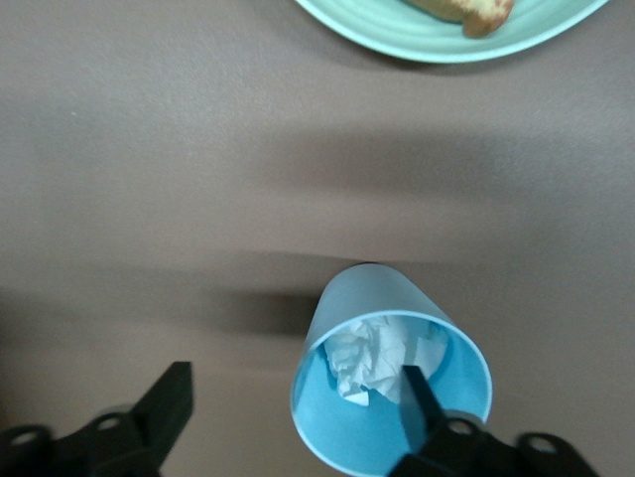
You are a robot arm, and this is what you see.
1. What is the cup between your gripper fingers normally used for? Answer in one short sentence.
It is normally used for holding drinks.
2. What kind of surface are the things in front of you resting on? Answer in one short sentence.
They are on a plain, smooth, greyish-brown surface.
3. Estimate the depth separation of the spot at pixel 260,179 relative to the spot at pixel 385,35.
~3.3 centimeters
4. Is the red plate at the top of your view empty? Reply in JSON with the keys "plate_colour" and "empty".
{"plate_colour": "pale green, not red", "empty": false}
